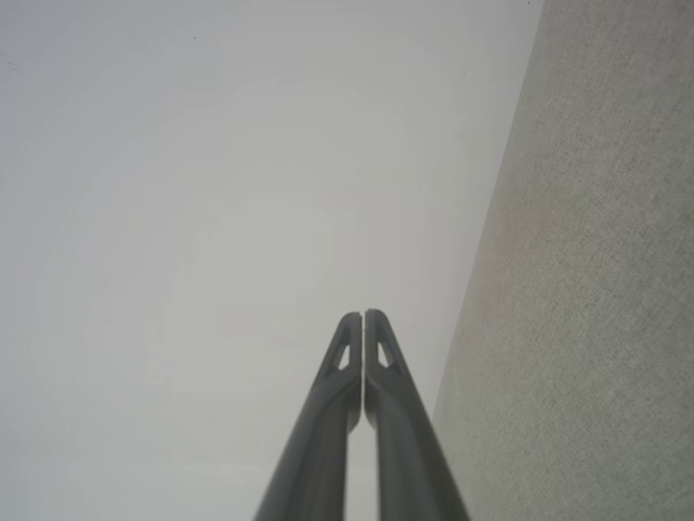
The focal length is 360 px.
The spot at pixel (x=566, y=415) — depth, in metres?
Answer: around 0.212 metres
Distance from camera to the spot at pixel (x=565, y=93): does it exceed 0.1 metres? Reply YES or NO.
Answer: YES
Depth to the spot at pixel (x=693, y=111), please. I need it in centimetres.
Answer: around 13.2 centimetres
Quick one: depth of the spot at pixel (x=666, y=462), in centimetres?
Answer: around 14.2 centimetres
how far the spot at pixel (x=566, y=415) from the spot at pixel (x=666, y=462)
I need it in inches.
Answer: around 2.8 inches
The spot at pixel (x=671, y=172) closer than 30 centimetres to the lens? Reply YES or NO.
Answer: YES
